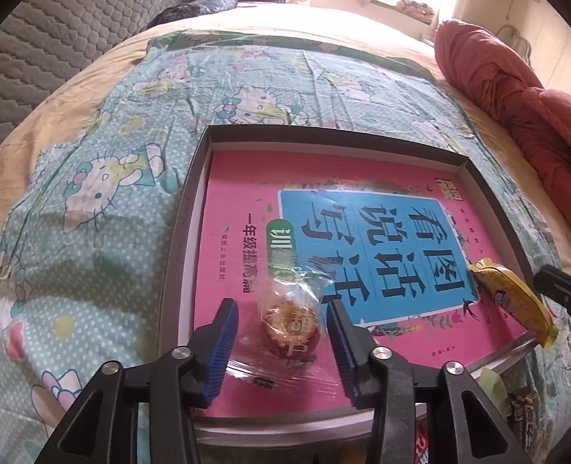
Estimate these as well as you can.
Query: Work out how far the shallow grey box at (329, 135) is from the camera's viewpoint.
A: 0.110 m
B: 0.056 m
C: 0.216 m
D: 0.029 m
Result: C
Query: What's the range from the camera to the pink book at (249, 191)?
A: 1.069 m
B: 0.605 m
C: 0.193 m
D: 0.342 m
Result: C
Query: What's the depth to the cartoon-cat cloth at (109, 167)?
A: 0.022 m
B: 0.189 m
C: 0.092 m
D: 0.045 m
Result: B
